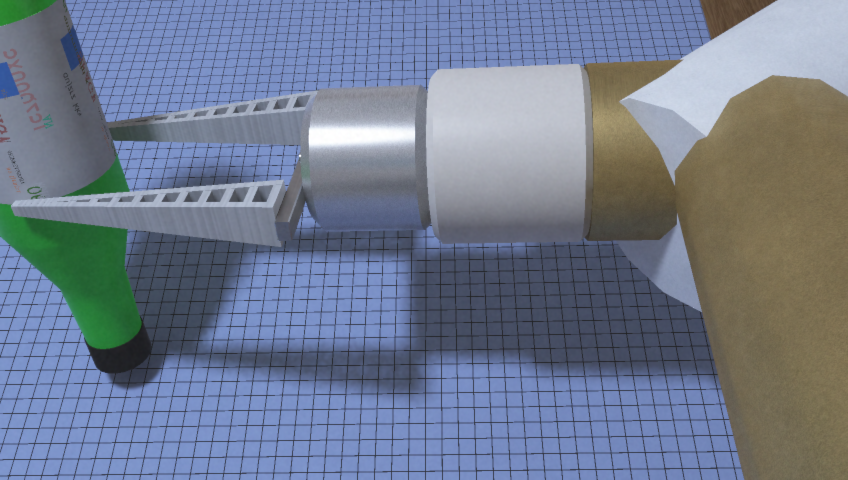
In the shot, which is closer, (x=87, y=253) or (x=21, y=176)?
(x=21, y=176)

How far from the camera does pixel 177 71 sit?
0.589 m

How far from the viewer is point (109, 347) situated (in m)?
0.422

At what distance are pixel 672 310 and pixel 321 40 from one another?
31.4cm

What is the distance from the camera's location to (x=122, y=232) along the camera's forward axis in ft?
1.281

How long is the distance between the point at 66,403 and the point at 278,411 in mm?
115

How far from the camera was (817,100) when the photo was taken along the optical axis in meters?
0.267

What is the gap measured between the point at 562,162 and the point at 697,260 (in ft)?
0.277

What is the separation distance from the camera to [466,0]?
2.038 ft

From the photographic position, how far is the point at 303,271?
19.12 inches

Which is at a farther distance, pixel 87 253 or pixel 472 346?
pixel 472 346

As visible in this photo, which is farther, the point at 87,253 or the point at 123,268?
the point at 123,268

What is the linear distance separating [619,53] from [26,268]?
0.411 meters

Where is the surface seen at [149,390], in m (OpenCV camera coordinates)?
(-0.147, 0.081, 0.445)

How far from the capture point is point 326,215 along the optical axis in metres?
0.342

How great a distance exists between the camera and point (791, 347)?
158mm

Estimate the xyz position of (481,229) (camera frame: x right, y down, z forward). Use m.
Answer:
(0.023, -0.004, 0.334)

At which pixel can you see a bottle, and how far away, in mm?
(64, 163), 348 mm
